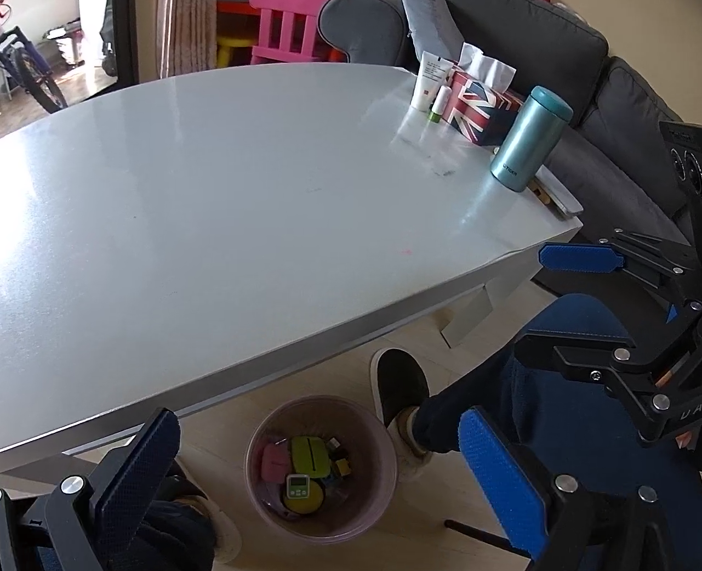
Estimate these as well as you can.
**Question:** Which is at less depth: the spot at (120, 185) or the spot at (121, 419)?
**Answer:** The spot at (121, 419).

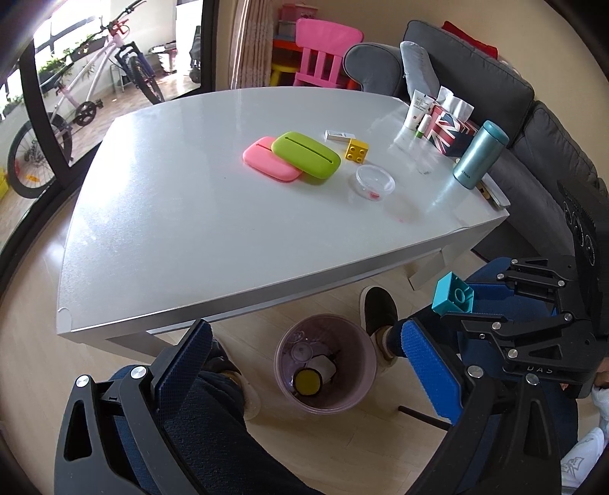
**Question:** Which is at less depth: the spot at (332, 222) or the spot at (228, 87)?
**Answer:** The spot at (332, 222).

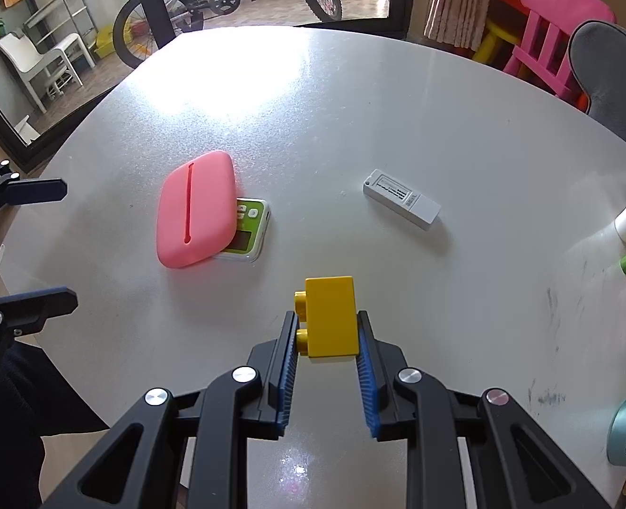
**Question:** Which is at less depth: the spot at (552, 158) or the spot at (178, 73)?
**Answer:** The spot at (552, 158).

